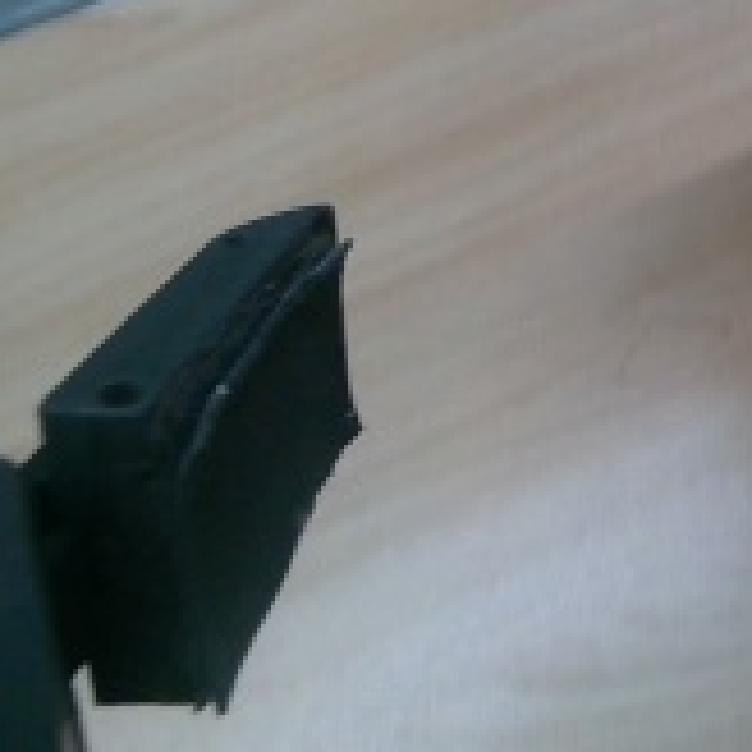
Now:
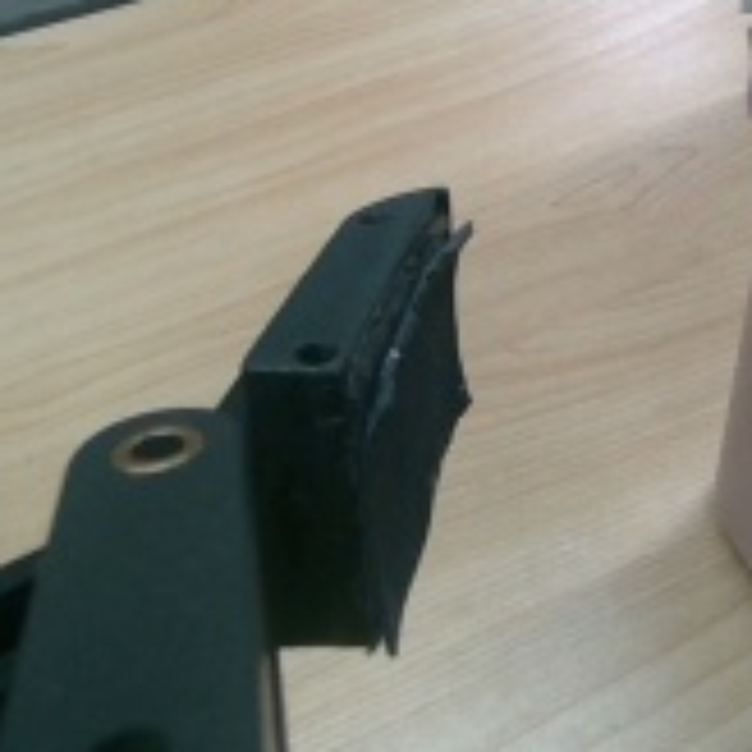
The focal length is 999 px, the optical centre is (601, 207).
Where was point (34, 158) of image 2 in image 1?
[168, 191]
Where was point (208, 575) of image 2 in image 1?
on the gripper
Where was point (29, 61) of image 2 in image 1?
[143, 39]
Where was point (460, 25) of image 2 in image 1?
out of view
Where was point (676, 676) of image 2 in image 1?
out of view
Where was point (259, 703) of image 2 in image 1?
on the gripper
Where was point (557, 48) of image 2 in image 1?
out of view
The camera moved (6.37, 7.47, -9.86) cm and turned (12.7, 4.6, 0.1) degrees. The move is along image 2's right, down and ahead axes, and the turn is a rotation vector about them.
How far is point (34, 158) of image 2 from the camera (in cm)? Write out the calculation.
In image 1: (168, 191)
Lens distortion: small
Corrected for the turn = (168, 191) rotated by (-12.7, -4.6, -0.1) degrees = (58, 420)
Shift in y = 420 - 158 = 262 px
Pixels from centre = 420 - 207 = 213 px
Depth = (focal length × move down - pixels from centre × move ahead) / shift = (999 × 7.47 - 213 × (-9.86)) / 262 = (7462.53 - (-2100.18)) / 262 = 9562.71 / 262 = 36.5 cm
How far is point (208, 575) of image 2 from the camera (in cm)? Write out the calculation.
In image 1: it moves with the camera, so can't triangulate
Estimated depth ≈ 5.6 cm
